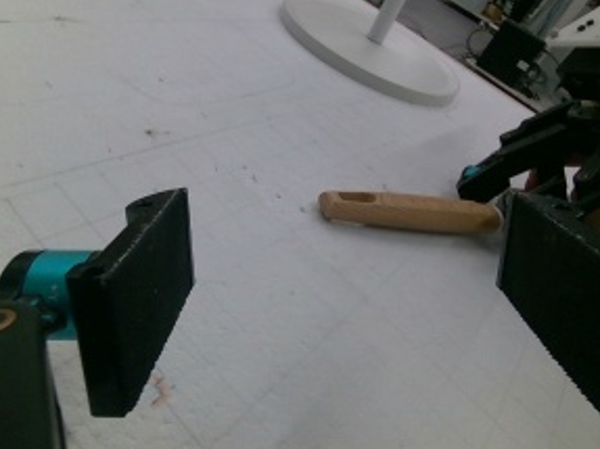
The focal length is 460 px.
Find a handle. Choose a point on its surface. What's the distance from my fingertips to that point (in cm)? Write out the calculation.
Where the fingertips would meet: at (342, 228), depth ≈ 11.4 cm
Handle: at (408, 209), depth ≈ 25.4 cm
Forward = object depth - fingertip depth = 25.4 - 11.4 = 14.0 cm
Right of the fingertips ≈ 4.9 cm
Down from the fingertips ≈ -0.1 cm
Straight-line distance = sqrt(forward^2 + right^2 + down^2) = sqrt(14.0^2 + 4.9^2 + (-0.1)^2) = 14.8 cm
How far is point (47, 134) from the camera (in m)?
0.21
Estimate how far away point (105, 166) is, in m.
0.21
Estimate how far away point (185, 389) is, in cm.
14.7
